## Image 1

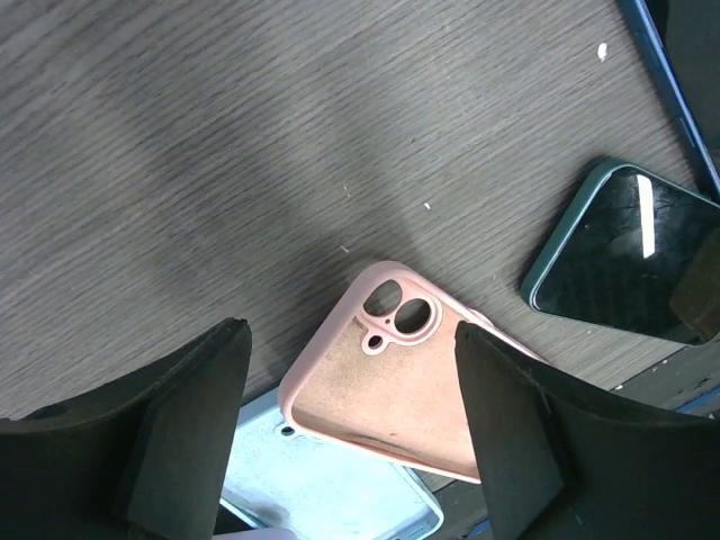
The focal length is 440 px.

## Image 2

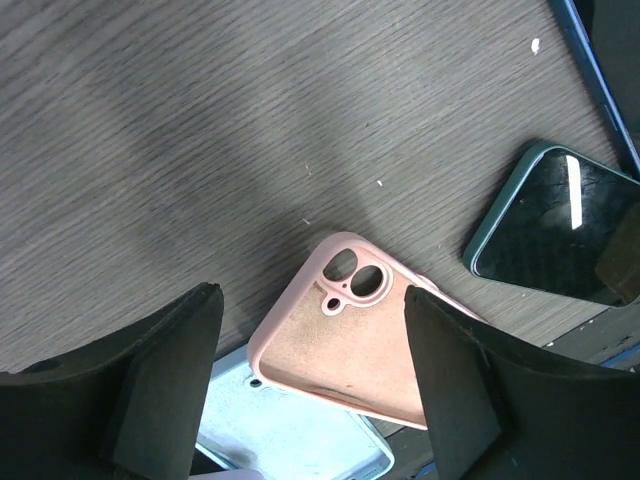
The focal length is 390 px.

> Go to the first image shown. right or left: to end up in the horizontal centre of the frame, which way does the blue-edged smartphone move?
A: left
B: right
A
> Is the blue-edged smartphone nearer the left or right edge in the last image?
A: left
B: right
B
